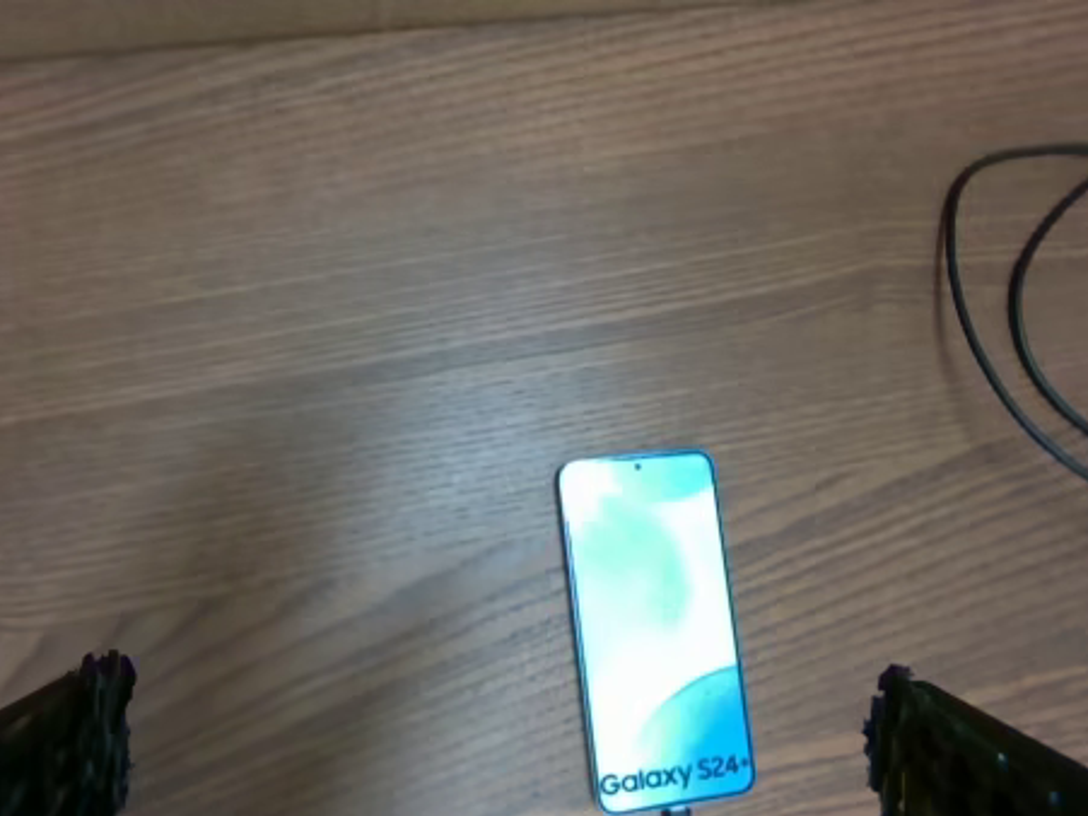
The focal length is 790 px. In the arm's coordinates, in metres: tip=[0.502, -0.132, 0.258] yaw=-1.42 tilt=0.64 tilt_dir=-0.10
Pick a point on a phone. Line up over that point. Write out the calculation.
Phone: at (664, 701)
Spot straight below the gripper: (400, 603)
Offset right in the picture ≈ 0.119 m
Offset up in the picture ≈ -0.043 m
Picture right, in the arm's axes = (cos(yaw), sin(yaw)) = (cos(-1.42), sin(-1.42)) = (0.150, -0.989)
Picture up, in the arm's axes = (-sin(yaw), cos(yaw)) = (0.989, 0.150)
Move = offset right * picture right + offset up * picture up = 0.119 * (0.150, -0.989) + (-0.043) * (0.989, 0.150) = (-0.025, -0.124) m
Target = tip + move = (0.502, -0.132) + (-0.025, -0.124) = (0.477, -0.256) m
Length of the move = sqrt((-0.025)^2 + (-0.124)^2) = 0.126 m
Lined up before moving (within 0.02 m)? 0.126 >= 0.02, so no
